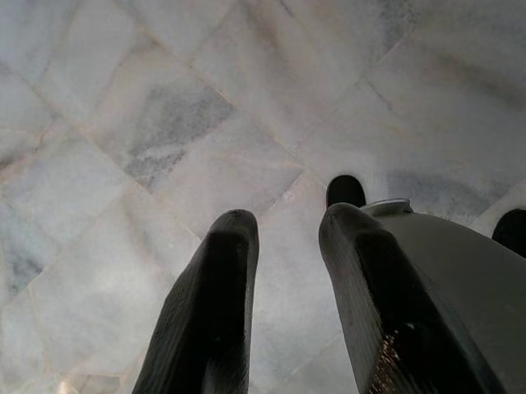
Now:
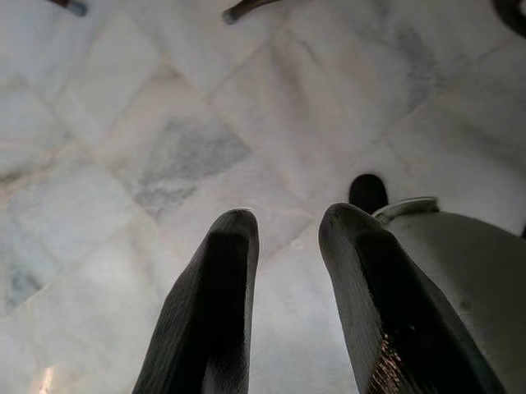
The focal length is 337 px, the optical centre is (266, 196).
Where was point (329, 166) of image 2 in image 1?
[313, 114]
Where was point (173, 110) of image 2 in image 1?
[155, 77]
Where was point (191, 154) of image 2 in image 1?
[176, 119]
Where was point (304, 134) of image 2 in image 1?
[285, 85]
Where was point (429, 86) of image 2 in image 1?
[403, 24]
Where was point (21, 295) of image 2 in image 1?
[23, 280]
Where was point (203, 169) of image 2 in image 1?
[190, 132]
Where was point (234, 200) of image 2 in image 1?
[223, 159]
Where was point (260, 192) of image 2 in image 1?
[248, 148]
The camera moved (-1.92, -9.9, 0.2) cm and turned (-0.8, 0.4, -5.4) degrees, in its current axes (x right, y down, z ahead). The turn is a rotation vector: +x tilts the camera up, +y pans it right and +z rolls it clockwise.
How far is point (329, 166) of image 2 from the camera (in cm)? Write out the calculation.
In image 1: (313, 114)
Lens distortion: small
With the camera's turn undone = (313, 114) rotated by (0.8, -0.4, 5.4) degrees = (319, 114)
Parallax in y = 114 - 166 = -52 px
Pixels from centre = 114 - 196 = -82 px
Depth = (focal length × move down - pixels from centre × move ahead) / parallax = (337 × (-9.9) - (-82) × 0.2) / (-52) = (-3336.3 - (-16.4)) / (-52) = -3319.9 / (-52) = 63.8 cm
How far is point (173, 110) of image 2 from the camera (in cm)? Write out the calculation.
In image 1: (155, 77)
Lens distortion: small
With the camera's turn undone = (155, 77) rotated by (0.8, -0.4, 5.4) degrees = (164, 61)
Parallax in y = 61 - 110 = -49 px
Pixels from centre = 61 - 196 = -135 px
Depth = (focal length × move down - pixels from centre × move ahead) / parallax = (337 × (-9.9) - (-135) × 0.2) / (-49) = (-3336.3 - (-27)) / (-49) = -3309.3 / (-49) = 67.5 cm
